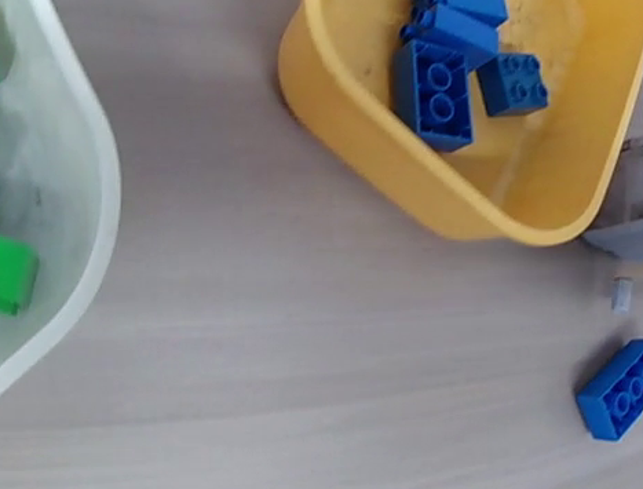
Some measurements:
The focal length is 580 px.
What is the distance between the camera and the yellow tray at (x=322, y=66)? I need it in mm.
197
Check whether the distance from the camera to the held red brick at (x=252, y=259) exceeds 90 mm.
No held red brick in view.
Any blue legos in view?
Yes.
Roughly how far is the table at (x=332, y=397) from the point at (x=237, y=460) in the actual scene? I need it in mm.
51
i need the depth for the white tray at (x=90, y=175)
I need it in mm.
166
